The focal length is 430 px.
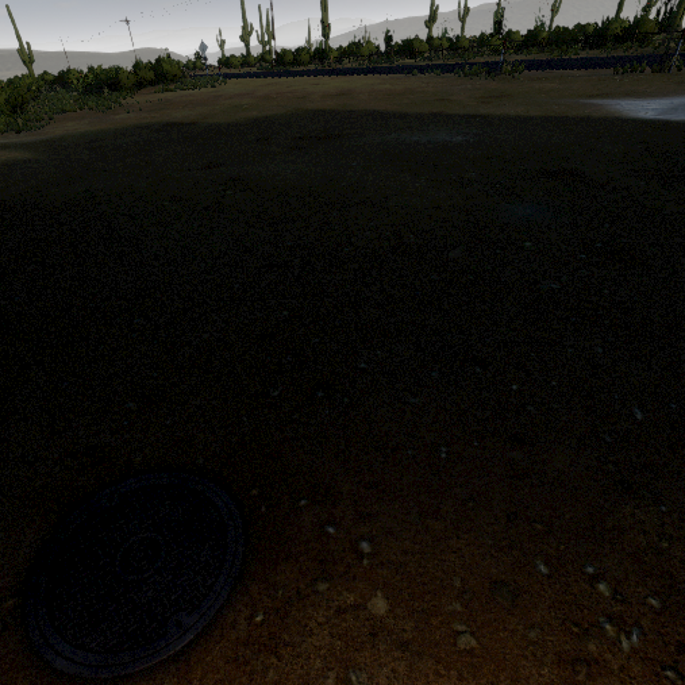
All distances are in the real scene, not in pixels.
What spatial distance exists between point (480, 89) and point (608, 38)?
64.4ft

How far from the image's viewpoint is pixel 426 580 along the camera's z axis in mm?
1638

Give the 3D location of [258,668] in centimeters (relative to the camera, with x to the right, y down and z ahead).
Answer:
(-28, 108, 138)

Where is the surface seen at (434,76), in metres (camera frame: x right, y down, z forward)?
(4.25, -12.75, 21.58)

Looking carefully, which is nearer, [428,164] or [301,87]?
[428,164]

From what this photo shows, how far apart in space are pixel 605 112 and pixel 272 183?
8.17 m

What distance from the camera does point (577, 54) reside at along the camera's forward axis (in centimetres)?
2720

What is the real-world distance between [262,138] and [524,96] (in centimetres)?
826

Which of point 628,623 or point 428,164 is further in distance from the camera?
point 428,164

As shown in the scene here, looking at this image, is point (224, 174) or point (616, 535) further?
point (224, 174)

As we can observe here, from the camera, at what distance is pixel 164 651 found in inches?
55.9

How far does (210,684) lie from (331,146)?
31.4 feet

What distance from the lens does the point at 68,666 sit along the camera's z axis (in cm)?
138

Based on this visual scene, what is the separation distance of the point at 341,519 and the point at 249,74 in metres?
45.3

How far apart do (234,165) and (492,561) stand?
327 inches

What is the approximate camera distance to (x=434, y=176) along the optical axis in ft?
21.5

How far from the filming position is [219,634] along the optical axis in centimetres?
147

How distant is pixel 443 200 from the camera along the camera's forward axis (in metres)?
5.53

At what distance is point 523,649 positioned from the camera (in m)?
1.44

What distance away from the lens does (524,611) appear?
60.9 inches

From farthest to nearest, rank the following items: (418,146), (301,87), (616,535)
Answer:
1. (301,87)
2. (418,146)
3. (616,535)

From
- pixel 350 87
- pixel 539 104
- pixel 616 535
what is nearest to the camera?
pixel 616 535

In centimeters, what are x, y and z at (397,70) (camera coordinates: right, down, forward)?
(308, -1597, 2631)
